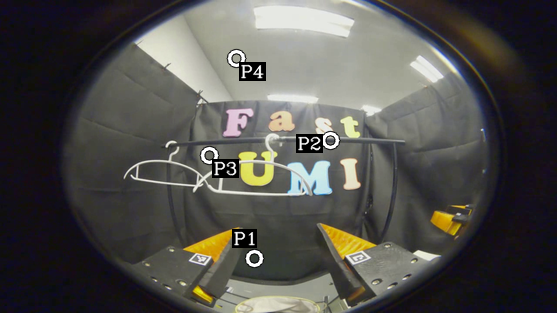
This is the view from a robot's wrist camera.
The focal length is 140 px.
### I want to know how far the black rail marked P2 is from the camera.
Roughly 47cm.

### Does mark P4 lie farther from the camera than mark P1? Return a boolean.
True

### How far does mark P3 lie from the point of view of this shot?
It's 116cm away.

